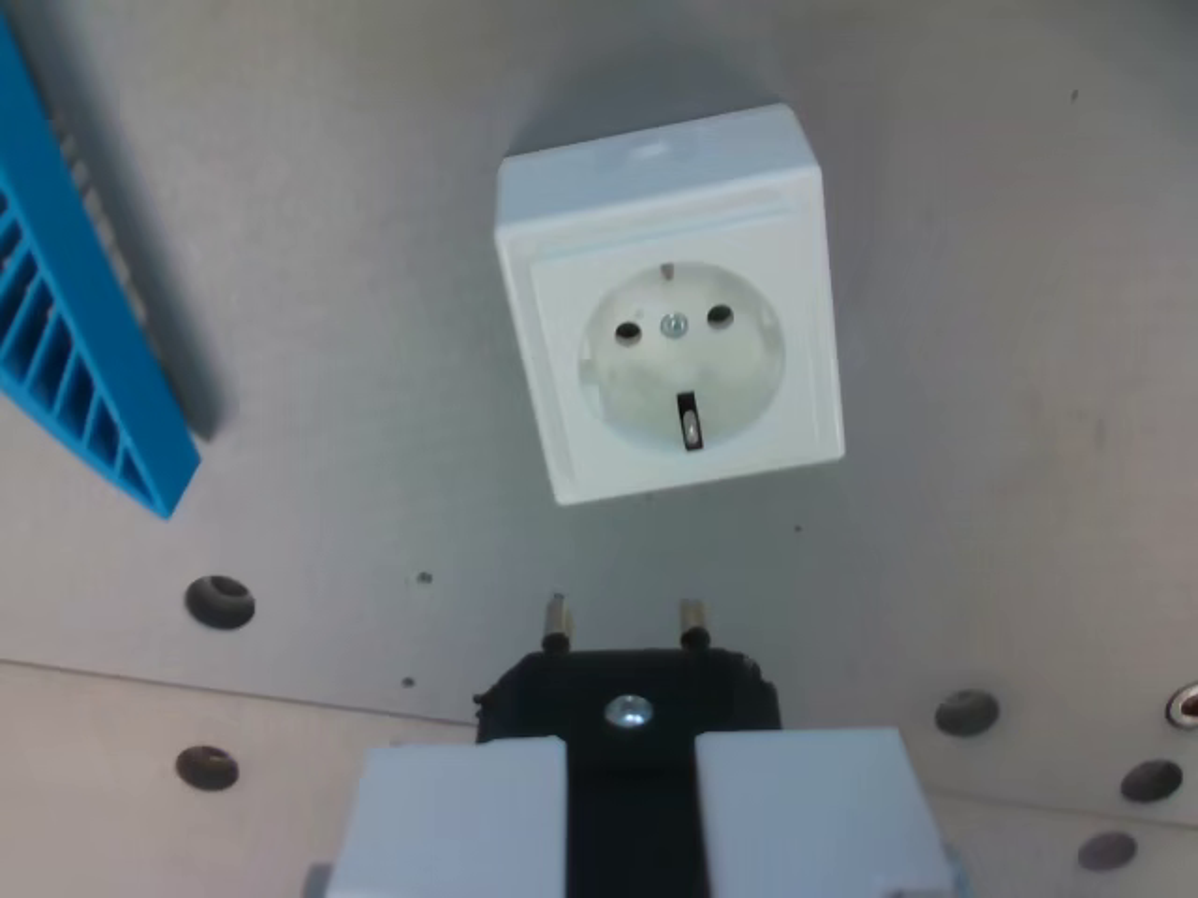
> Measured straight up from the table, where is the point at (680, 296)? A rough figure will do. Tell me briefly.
Measured up from the table, the point at (680, 296) is at 4 centimetres.
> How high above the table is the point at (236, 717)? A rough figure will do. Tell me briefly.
The point at (236, 717) is 0 centimetres above the table.
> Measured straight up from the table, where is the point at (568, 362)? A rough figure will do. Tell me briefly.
The point at (568, 362) is 5 centimetres above the table.
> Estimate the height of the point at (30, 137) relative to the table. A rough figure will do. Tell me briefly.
Measured up from the table, the point at (30, 137) is at 2 centimetres.
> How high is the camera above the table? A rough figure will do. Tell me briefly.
The lens's height over the table is 25 centimetres.
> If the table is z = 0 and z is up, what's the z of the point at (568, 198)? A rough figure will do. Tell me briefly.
The point at (568, 198) is 4 centimetres above the table.
